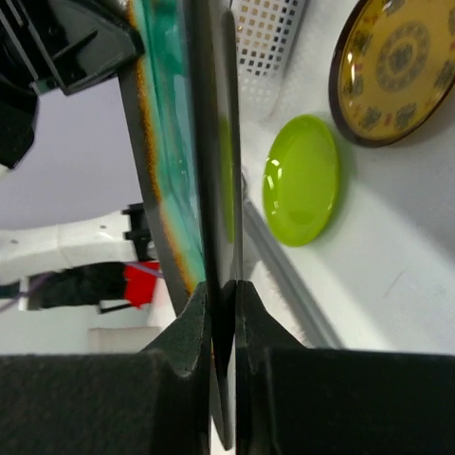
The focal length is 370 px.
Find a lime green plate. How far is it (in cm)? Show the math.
Location: (301, 168)
Endpoints: (297, 246), (305, 114)
Span in pixels = √((305 − 297)² + (246 − 114)²) = 132 px
Actual span ≈ 14.7 cm
Depth = focal length × actual span ÷ span in pixels = 370 × 14.7 ÷ 132 = 41.2 cm
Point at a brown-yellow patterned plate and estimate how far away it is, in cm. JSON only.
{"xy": [403, 49], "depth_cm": 30.9}
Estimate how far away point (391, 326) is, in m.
0.31
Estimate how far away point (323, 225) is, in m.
0.38
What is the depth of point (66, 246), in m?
0.50
